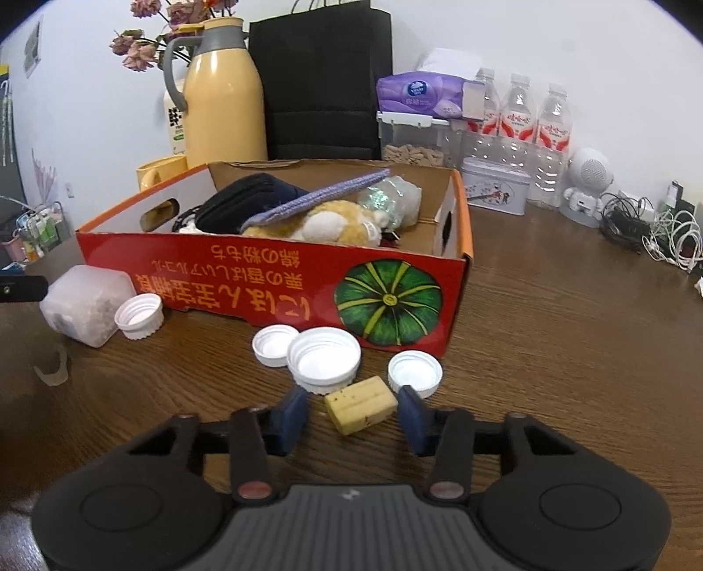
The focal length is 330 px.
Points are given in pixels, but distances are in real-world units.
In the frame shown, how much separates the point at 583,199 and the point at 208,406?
0.593 m

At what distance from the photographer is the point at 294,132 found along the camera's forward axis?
1.647 feet

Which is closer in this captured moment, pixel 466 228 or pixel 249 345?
pixel 466 228

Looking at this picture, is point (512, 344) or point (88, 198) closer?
point (512, 344)

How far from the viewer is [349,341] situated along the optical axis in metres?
0.187

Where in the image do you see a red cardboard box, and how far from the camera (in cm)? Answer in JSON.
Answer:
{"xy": [273, 281], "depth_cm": 18.7}

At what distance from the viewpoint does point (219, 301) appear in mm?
211

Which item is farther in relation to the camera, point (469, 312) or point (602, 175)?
point (602, 175)

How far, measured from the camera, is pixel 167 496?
4.8 centimetres

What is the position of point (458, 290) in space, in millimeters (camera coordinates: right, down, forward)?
(54, -13, 160)

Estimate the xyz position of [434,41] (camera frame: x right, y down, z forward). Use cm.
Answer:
(14.3, -48.1, 40.4)

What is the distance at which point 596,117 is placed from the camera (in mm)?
365

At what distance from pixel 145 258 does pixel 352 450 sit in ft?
0.638

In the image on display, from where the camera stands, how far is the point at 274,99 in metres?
0.479

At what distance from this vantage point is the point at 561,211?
0.459 m

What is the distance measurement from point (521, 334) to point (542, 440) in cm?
16.1

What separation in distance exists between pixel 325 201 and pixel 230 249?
6.5cm

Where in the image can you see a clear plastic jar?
(86, 303)

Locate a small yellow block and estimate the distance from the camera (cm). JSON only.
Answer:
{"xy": [360, 404], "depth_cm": 15.5}

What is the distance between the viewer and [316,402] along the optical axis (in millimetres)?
170

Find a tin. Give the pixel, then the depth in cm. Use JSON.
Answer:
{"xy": [497, 191], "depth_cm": 41.5}
